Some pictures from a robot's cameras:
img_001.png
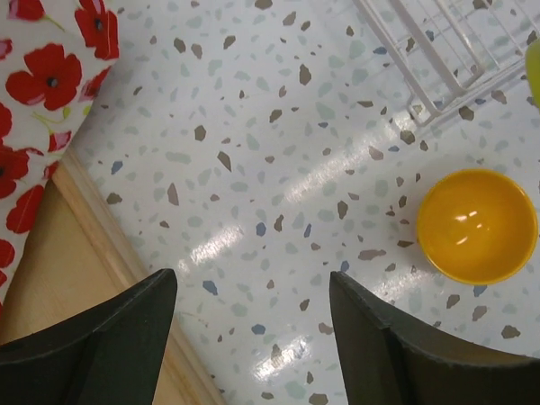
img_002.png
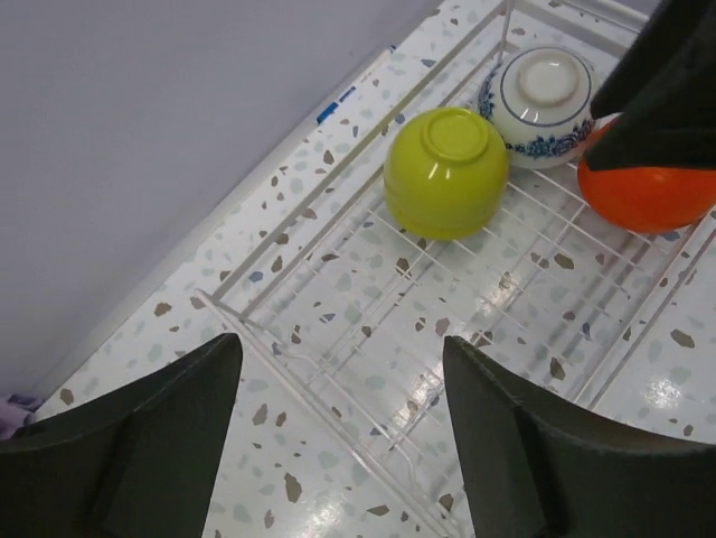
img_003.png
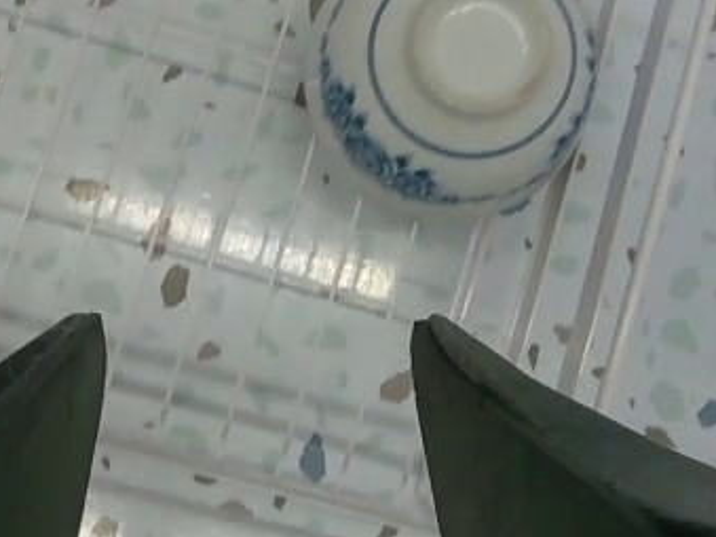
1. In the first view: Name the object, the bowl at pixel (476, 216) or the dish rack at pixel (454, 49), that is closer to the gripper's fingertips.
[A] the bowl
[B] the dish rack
[A] the bowl
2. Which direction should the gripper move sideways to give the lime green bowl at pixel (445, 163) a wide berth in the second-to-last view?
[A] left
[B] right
[A] left
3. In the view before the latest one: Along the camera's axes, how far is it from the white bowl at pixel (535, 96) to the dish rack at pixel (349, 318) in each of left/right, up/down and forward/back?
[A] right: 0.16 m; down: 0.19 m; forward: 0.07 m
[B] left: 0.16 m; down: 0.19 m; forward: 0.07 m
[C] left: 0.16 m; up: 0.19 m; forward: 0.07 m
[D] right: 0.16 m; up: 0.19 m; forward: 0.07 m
[B] left: 0.16 m; down: 0.19 m; forward: 0.07 m
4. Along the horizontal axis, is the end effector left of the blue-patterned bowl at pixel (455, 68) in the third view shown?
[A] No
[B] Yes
[B] Yes
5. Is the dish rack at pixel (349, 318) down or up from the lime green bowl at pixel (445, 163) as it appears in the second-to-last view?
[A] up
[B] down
[B] down
